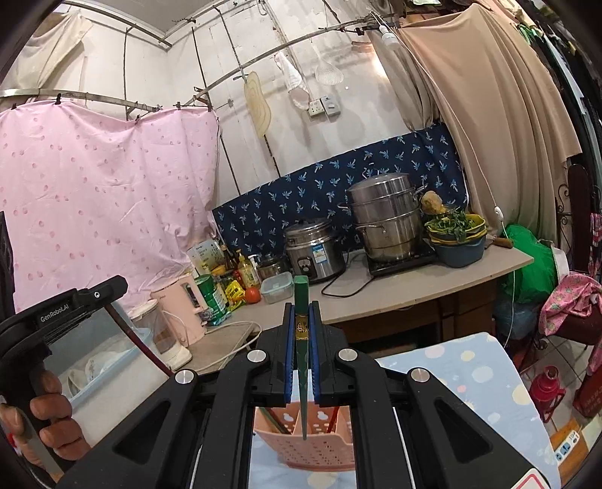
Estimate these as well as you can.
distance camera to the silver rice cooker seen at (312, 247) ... 99 cm
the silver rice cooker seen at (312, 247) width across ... 24 cm
